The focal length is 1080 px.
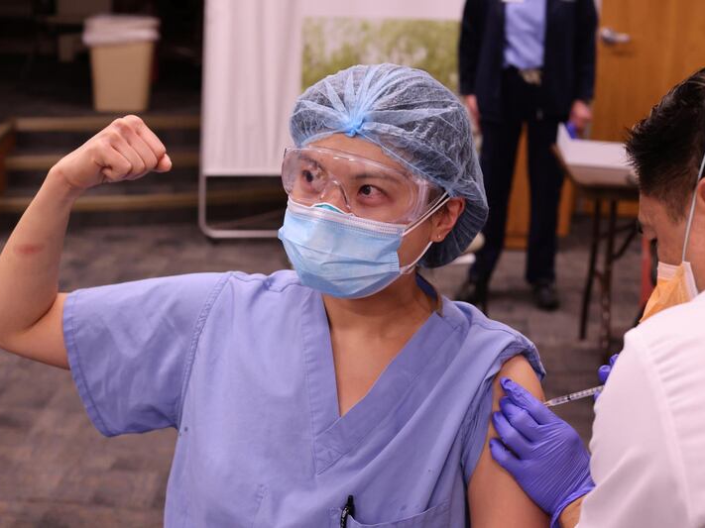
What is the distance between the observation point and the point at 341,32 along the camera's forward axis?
15.7 ft

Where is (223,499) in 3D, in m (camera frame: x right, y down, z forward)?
(-0.17, 0.32, 1.45)

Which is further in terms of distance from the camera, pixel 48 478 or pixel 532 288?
pixel 532 288

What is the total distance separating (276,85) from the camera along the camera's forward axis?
16.4ft

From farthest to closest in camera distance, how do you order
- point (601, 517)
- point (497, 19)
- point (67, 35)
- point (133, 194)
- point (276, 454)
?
point (67, 35)
point (133, 194)
point (497, 19)
point (276, 454)
point (601, 517)

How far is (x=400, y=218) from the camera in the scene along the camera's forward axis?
1.57 m

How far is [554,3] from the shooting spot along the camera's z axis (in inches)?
167

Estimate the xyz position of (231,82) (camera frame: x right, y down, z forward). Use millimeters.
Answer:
(-555, -833, 4955)

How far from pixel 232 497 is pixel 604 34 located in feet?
15.3

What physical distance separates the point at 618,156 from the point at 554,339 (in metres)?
0.77

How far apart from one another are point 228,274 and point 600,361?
2683 mm

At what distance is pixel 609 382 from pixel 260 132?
4.14m

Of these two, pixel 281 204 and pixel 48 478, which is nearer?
pixel 48 478

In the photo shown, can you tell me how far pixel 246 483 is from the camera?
146cm

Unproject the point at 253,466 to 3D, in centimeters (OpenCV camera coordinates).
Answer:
(-13, 27, 147)

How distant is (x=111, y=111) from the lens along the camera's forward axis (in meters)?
6.00

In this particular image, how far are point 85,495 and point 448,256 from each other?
1.76m

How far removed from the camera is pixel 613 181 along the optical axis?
3.73 m

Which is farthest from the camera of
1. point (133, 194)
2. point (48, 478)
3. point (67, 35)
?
point (67, 35)

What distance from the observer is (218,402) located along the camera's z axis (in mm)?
1527

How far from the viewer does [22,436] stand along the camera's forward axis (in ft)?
11.0

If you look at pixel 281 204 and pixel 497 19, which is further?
pixel 281 204

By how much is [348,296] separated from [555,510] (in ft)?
1.36
